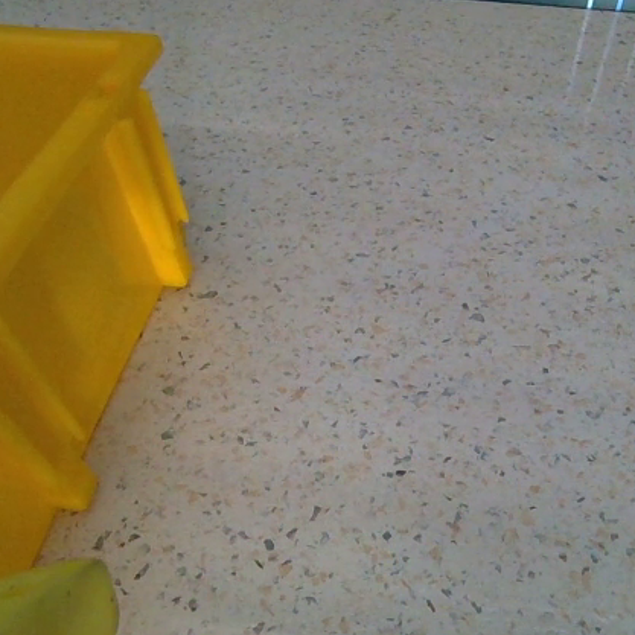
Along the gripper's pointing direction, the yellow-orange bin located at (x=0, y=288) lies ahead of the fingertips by 5.1 centimeters.
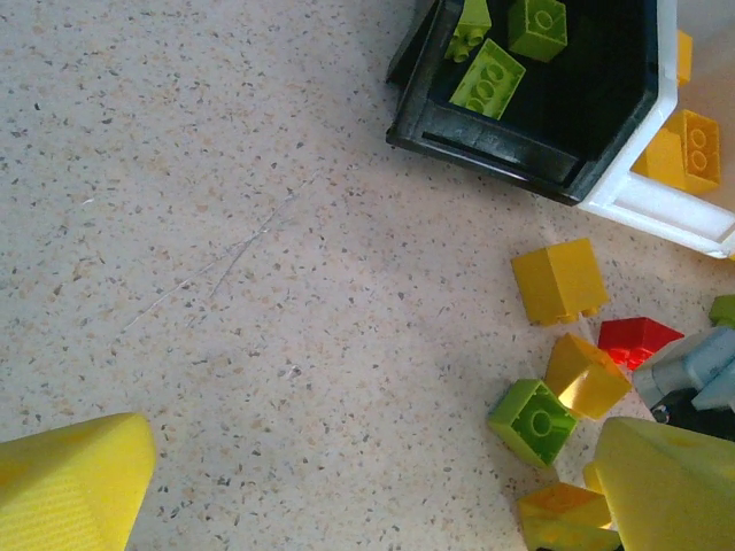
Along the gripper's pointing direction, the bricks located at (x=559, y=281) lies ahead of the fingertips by 14.4 centimeters.
